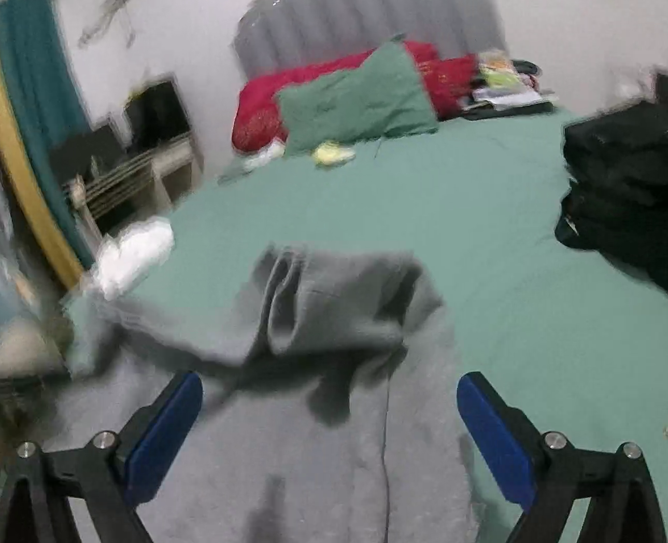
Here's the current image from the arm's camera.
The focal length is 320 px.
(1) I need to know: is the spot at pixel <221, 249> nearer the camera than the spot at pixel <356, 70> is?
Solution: yep
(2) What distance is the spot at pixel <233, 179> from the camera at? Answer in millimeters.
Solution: 1143 millimetres
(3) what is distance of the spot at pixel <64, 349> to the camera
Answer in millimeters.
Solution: 426 millimetres
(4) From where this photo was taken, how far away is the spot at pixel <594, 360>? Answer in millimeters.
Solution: 184 millimetres
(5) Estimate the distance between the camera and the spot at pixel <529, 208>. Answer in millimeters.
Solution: 392 millimetres
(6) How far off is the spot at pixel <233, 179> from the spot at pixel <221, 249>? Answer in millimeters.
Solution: 659 millimetres
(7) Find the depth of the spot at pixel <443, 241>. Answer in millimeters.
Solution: 387 millimetres
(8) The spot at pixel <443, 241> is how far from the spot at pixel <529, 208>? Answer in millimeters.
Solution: 154 millimetres
